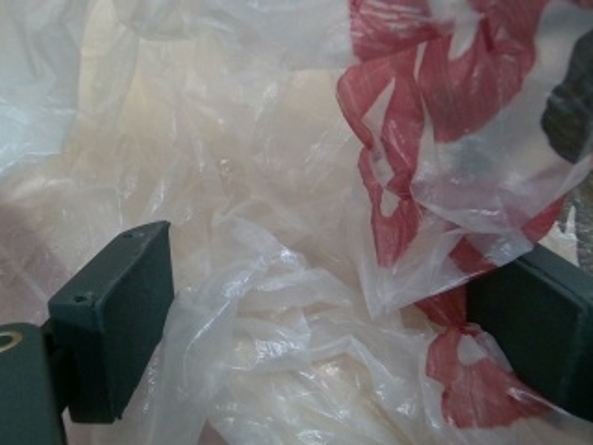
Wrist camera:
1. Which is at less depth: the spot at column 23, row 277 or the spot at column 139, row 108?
The spot at column 23, row 277
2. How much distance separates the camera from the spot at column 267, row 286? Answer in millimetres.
Approximately 102 millimeters
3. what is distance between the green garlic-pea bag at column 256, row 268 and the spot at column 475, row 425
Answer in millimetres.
Not found
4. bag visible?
Yes
